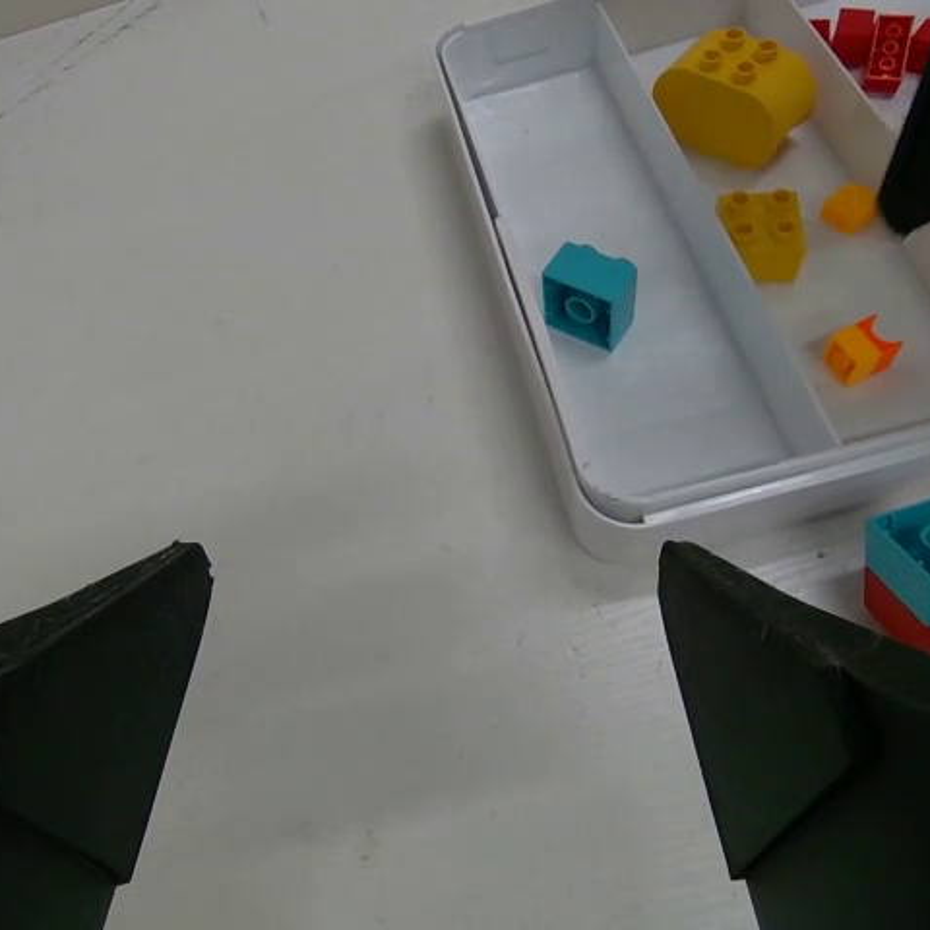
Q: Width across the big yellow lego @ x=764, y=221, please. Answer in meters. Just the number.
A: 0.028
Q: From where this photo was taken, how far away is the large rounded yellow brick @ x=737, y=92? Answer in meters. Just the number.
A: 0.313
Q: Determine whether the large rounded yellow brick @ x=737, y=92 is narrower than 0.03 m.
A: No.
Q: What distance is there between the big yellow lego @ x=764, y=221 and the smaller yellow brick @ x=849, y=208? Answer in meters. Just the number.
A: 0.042
